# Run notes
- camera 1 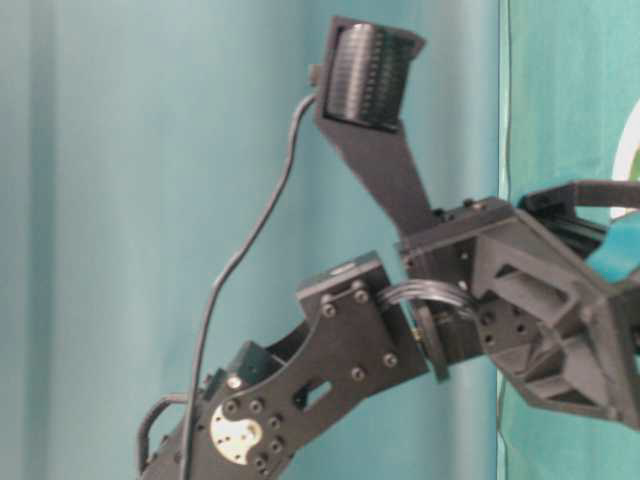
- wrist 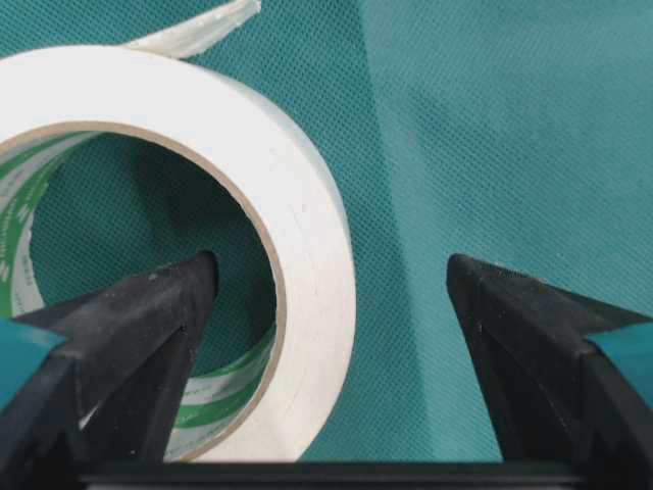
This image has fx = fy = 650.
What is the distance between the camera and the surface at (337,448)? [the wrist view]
0.190 m
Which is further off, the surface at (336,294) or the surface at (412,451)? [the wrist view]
the surface at (412,451)
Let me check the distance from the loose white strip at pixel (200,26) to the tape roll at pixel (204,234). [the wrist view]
0.055 m
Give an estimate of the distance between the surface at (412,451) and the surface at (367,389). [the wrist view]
0.023 m
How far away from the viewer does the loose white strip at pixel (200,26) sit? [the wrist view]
0.167 m
